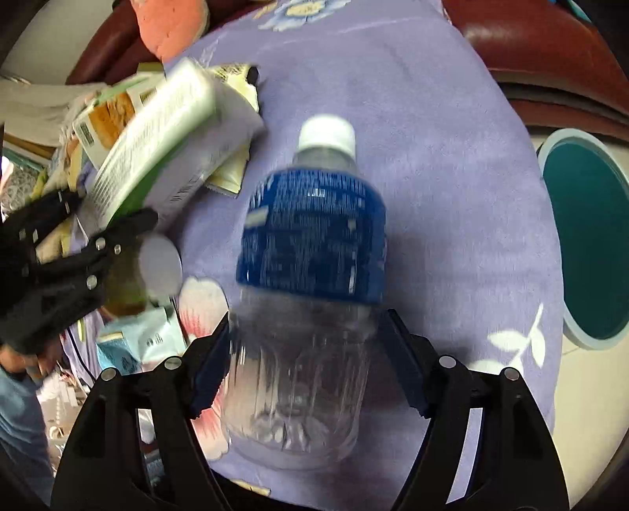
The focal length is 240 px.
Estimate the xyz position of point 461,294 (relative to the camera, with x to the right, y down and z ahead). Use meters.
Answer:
(0.079, 0.022, 0.108)

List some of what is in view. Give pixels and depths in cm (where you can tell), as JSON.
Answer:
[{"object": "blue-labelled plastic bottle", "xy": [315, 244], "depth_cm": 8.7}, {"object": "paper cup", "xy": [153, 271], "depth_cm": 16.4}, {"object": "pale blue packet", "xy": [138, 346]}]

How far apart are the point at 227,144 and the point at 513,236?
7.25 inches

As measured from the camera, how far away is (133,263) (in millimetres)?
151

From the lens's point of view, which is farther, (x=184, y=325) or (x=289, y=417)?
(x=184, y=325)

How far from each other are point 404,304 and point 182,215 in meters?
0.197

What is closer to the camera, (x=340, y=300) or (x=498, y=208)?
(x=340, y=300)

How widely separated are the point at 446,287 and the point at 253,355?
10.0 centimetres

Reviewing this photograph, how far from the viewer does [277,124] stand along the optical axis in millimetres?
175

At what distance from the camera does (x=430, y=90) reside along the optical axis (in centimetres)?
13.0

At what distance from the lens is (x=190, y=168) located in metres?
0.139

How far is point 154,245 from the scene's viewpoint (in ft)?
0.548

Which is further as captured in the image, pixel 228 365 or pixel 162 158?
pixel 162 158

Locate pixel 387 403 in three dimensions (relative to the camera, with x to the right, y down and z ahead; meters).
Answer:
(0.043, 0.084, 0.112)

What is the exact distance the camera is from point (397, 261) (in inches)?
4.92

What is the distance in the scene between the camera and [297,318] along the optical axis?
0.288 feet

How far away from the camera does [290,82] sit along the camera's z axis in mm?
180

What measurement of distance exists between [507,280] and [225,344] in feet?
0.475
